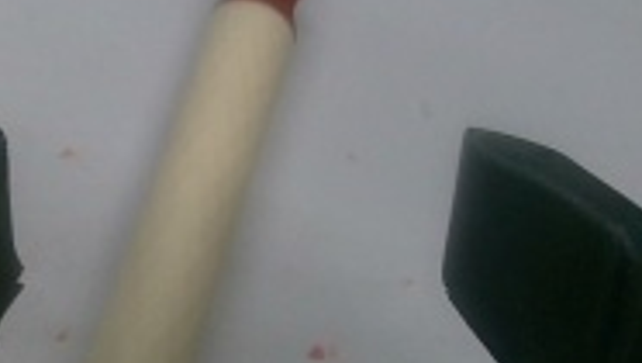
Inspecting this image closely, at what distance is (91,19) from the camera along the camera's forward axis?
20.1 cm

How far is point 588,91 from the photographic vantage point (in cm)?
24.4

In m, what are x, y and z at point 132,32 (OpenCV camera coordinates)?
(-0.052, -0.042, 0.203)

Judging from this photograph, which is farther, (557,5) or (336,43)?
(557,5)

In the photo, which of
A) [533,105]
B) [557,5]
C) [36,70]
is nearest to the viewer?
[36,70]

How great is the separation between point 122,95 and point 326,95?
0.057 m

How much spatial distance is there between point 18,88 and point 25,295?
0.188 feet

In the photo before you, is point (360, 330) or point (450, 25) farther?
point (450, 25)

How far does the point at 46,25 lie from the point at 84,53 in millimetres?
14

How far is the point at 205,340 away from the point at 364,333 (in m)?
0.037

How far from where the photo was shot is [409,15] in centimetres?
23.9

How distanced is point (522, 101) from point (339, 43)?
56mm

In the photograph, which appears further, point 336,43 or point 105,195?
point 336,43

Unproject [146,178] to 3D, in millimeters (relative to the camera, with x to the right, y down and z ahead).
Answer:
(-43, -1, 182)

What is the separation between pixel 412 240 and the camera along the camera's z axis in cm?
19.6

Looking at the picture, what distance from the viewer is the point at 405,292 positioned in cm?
18.8

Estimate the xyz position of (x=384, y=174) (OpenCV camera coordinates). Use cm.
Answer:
(1.6, -0.2, 20.4)

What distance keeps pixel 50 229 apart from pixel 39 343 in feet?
0.089

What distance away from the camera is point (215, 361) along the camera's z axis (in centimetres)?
16.3

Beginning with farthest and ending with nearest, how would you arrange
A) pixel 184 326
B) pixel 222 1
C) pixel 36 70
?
1. pixel 222 1
2. pixel 36 70
3. pixel 184 326

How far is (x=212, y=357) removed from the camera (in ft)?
0.536

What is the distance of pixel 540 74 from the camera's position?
24.2cm

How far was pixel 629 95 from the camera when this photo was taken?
248 mm
